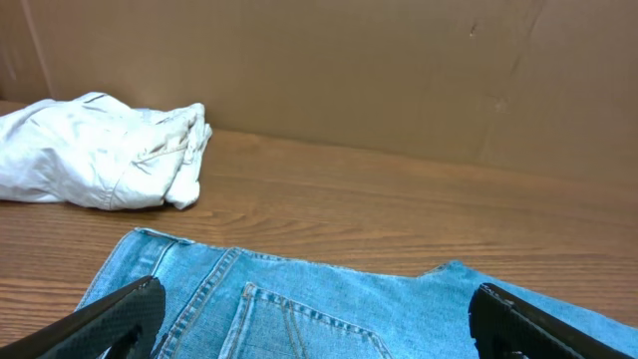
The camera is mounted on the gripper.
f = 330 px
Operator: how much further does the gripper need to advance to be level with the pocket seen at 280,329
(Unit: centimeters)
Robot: 10.6
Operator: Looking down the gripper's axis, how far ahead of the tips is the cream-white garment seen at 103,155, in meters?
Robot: 0.267
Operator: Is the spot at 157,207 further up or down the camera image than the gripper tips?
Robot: Up.
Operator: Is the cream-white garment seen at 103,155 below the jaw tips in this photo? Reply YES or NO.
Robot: NO.
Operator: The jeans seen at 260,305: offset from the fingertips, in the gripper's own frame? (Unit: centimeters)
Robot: left by 5.1, then down by 14.2, then forward by 12.7
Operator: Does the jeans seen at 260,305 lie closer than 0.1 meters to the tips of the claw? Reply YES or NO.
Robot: NO.
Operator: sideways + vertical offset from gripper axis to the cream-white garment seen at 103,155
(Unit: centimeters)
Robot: left by 24.7, then down by 6.1
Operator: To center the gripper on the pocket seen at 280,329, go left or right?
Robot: left
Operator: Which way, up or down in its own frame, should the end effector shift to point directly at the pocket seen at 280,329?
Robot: down
